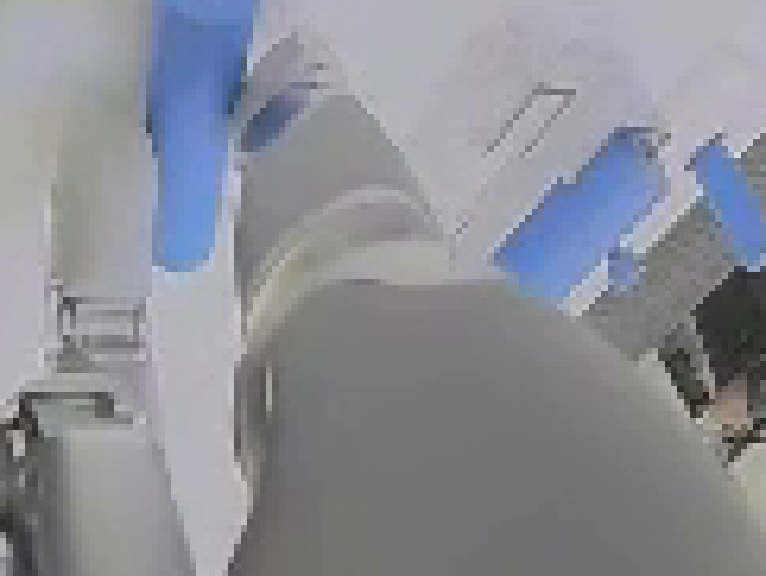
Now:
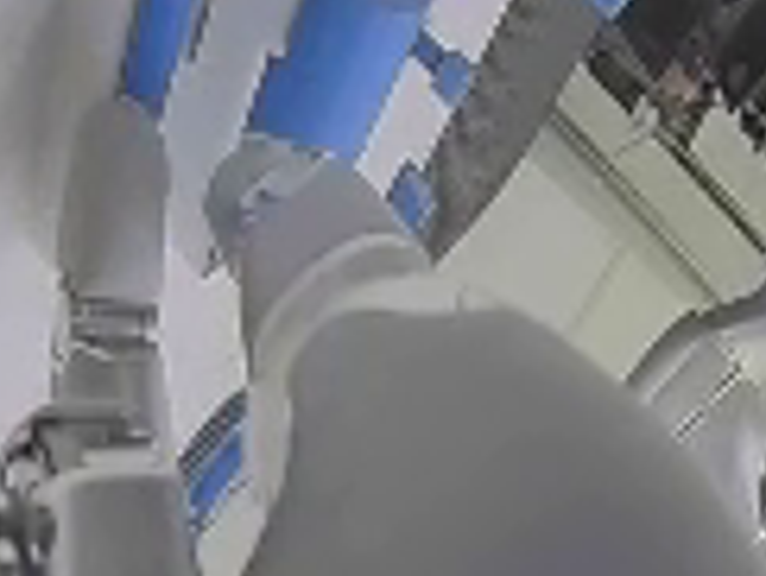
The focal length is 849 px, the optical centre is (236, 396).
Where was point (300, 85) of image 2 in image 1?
[571, 210]
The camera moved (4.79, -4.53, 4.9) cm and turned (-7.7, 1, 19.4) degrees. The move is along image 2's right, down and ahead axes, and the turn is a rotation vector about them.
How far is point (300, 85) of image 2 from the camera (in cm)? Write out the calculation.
Same point in image 1: (571, 210)
Lens distortion: too large to triangulate
Estimated depth: about 14.6 cm
